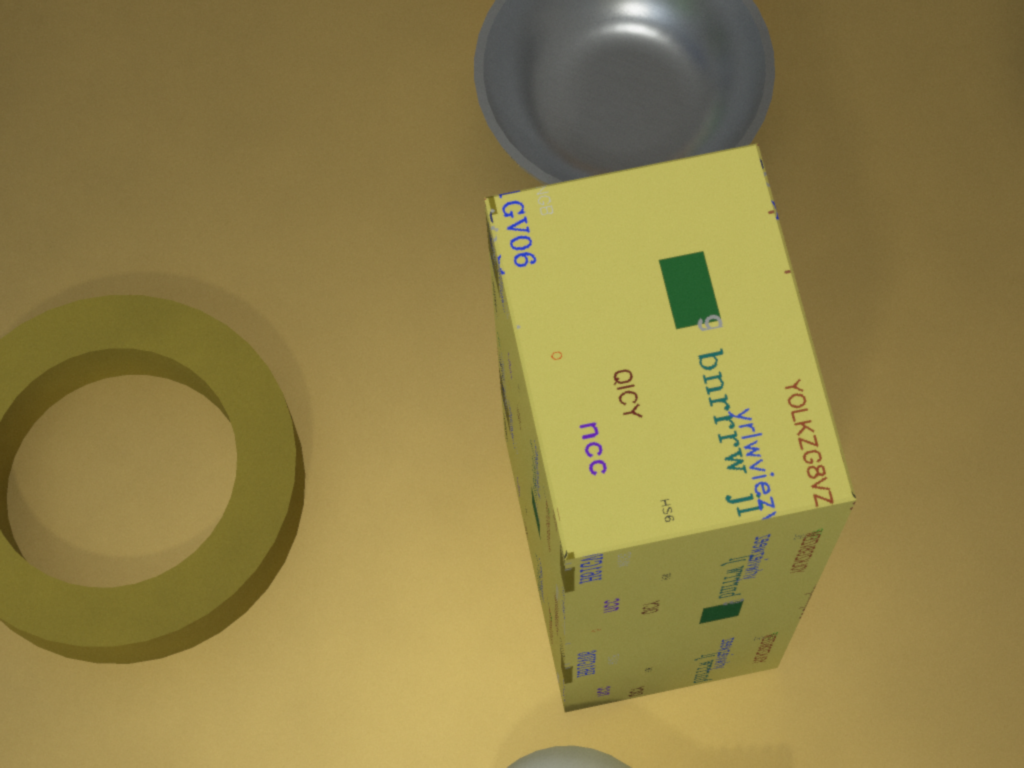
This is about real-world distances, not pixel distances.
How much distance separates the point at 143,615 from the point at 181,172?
15.8cm

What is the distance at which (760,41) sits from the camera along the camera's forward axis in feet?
2.161

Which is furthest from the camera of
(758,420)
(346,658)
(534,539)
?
(346,658)

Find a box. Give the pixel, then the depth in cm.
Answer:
[663,422], 45.6 cm

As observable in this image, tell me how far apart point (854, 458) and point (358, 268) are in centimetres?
17.0

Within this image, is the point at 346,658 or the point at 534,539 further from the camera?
the point at 346,658

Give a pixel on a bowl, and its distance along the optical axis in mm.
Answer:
(621, 81), 681 mm

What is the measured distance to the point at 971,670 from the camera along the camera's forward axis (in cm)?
61.5

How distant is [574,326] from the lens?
0.465 m

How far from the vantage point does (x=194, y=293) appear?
0.663m

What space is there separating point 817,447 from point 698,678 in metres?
0.169

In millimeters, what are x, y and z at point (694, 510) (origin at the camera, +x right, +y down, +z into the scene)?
(40, 28, 449)

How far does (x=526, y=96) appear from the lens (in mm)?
676

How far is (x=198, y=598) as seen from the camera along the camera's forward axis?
0.604 meters

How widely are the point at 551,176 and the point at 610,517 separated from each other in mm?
216

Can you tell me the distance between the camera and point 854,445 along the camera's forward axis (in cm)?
64.0

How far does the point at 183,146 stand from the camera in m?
0.681

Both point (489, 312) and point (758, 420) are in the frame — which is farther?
point (489, 312)

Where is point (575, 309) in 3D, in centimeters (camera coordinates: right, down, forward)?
(1.4, -1.7, 46.6)
